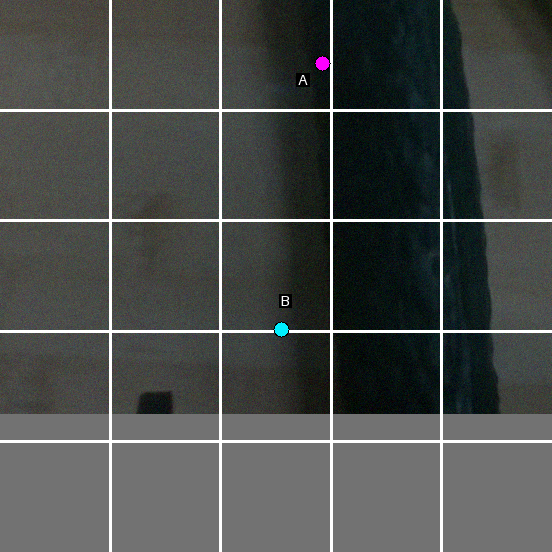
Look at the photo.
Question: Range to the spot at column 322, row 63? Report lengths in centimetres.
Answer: 23 centimeters

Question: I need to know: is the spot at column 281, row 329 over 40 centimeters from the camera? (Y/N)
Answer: N

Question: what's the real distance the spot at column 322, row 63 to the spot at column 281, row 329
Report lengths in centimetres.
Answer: 7 centimeters

